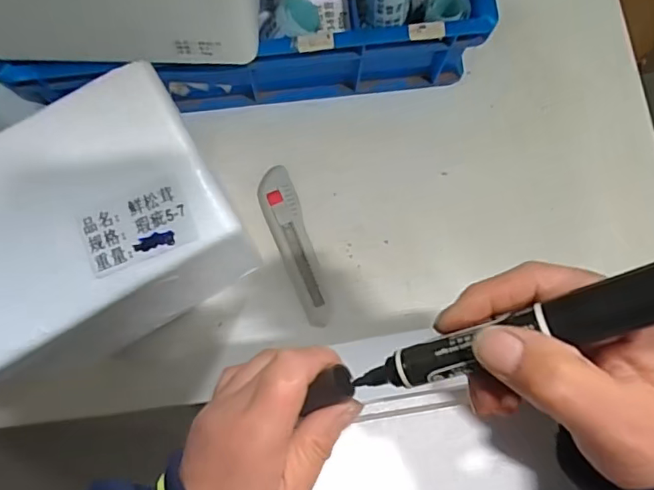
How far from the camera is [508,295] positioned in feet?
0.70

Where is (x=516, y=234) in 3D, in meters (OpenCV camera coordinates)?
(0.186, -0.010, 0.535)

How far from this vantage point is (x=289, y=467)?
9.33 inches

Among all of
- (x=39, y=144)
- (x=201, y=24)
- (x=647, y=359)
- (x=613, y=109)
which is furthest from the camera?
(x=613, y=109)

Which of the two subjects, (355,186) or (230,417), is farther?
(355,186)

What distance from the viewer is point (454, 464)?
268mm

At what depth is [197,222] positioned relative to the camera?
29.2 centimetres

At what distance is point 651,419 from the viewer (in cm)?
18.6

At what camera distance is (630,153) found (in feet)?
1.76

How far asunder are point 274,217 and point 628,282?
36.6 cm

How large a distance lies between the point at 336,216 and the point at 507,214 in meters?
0.17

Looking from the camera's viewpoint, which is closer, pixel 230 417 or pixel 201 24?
pixel 230 417

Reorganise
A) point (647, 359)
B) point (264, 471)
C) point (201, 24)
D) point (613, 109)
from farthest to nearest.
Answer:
point (613, 109), point (201, 24), point (264, 471), point (647, 359)

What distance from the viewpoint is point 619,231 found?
1.744 feet

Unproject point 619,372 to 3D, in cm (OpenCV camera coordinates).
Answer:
(10.6, 4.7, 20.0)

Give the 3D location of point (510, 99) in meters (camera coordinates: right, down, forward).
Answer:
(0.185, -0.148, 0.549)

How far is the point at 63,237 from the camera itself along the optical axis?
28.6 cm

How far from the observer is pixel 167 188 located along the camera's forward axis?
0.29 m

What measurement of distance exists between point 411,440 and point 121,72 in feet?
0.84

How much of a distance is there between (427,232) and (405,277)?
52mm

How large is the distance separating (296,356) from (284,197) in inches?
11.50

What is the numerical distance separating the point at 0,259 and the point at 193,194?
11.1 cm

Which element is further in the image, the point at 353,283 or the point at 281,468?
the point at 353,283
